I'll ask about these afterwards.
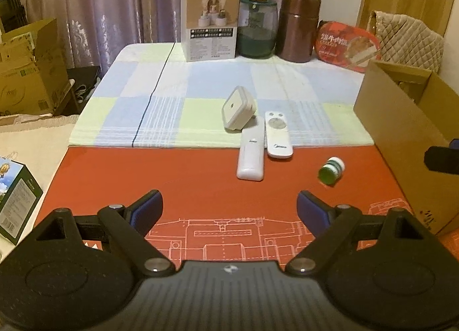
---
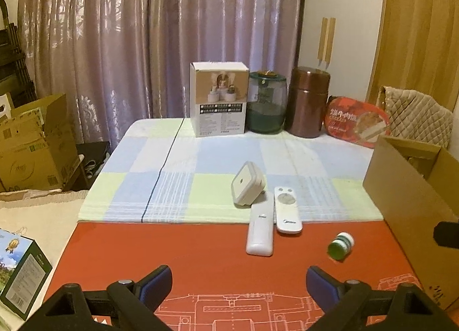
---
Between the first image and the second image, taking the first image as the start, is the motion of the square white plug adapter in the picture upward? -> No.
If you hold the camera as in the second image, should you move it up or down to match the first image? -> Down.
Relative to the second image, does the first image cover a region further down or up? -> Down.
